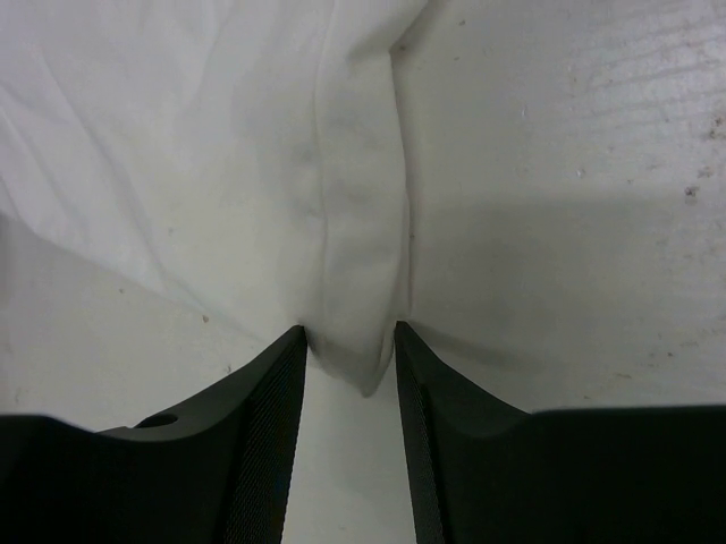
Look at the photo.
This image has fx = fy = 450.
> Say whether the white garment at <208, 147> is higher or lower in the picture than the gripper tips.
Higher.
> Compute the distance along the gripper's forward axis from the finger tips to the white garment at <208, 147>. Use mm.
Approx. 77 mm.
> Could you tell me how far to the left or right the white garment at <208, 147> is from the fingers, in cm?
Left: 5.9 cm.
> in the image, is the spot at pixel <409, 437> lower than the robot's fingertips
Yes.
